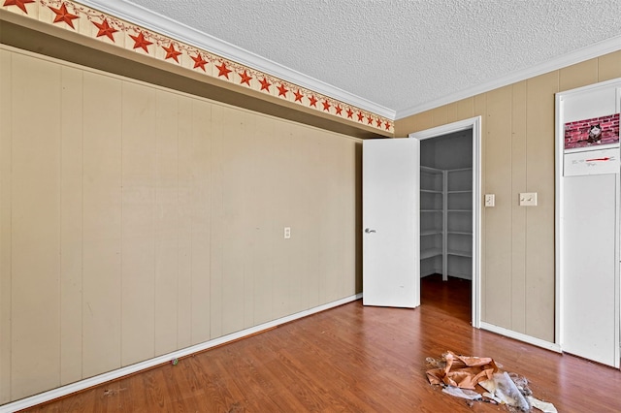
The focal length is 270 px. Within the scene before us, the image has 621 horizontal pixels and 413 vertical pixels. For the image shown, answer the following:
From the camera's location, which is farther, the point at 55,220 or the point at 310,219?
the point at 310,219

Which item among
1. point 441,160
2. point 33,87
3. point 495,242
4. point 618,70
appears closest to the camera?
point 33,87

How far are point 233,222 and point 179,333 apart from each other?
101 centimetres

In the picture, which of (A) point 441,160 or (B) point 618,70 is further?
(A) point 441,160

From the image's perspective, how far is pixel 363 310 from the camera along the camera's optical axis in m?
3.26

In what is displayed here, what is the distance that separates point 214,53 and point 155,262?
1695mm

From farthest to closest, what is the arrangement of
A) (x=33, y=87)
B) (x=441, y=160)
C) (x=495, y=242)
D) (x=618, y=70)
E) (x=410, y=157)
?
(x=441, y=160) → (x=410, y=157) → (x=495, y=242) → (x=618, y=70) → (x=33, y=87)

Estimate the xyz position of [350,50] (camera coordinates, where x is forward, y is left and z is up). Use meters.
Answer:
(2.18, -0.32, 1.26)

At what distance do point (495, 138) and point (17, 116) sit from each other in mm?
3743

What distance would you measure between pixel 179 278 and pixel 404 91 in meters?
2.90

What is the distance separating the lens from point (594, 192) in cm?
213

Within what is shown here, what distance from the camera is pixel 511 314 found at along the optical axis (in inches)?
101

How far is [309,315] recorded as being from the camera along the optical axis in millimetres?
3102

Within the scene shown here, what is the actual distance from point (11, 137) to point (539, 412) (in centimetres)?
354

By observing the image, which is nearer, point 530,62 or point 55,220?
point 55,220

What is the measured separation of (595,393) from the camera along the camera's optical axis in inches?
70.1

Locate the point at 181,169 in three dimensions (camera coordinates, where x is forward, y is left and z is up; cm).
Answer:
(223, 106, 31)

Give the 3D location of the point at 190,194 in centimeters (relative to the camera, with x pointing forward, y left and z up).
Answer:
(227, 101, 10)

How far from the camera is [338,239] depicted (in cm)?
342

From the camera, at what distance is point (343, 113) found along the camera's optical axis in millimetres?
3088

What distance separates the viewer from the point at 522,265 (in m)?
2.50

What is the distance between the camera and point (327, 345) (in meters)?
2.43

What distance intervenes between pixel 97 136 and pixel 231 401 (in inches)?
78.8
